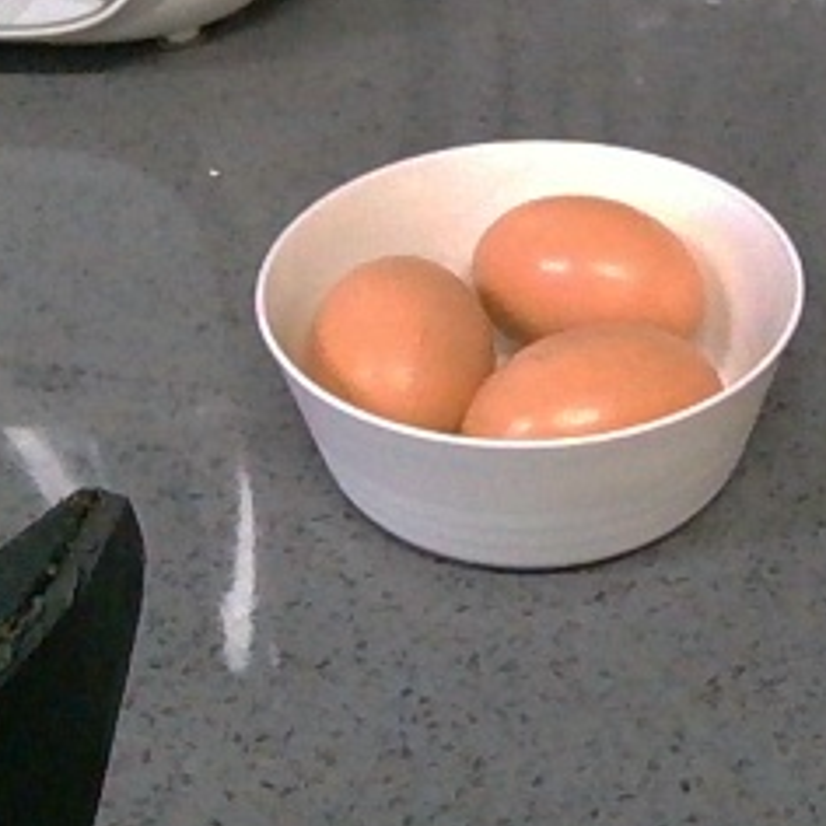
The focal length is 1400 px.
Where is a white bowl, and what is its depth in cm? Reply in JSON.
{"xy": [467, 498], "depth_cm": 27.0}
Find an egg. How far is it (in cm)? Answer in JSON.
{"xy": [600, 376], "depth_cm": 27.9}
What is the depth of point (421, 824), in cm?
24.0
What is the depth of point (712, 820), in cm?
24.0
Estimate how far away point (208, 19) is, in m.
0.52
